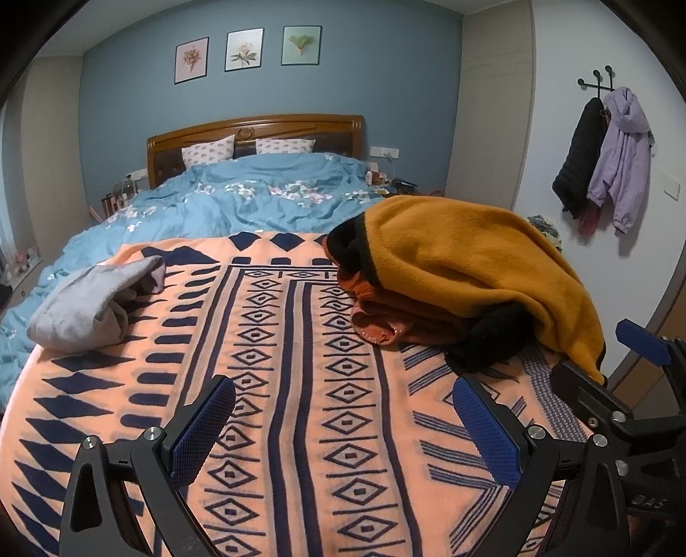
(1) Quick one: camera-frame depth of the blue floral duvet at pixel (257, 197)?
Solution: 104.6 centimeters
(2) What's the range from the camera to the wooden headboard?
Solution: 162.5 centimeters
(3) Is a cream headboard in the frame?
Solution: no
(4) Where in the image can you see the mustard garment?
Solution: (463, 253)
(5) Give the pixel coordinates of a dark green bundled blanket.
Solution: I can't tell, because I don't see any dark green bundled blanket.
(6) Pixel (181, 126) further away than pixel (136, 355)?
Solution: yes
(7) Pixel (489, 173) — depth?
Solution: 161.2 centimeters
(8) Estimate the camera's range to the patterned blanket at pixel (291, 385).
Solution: 24.2 centimeters
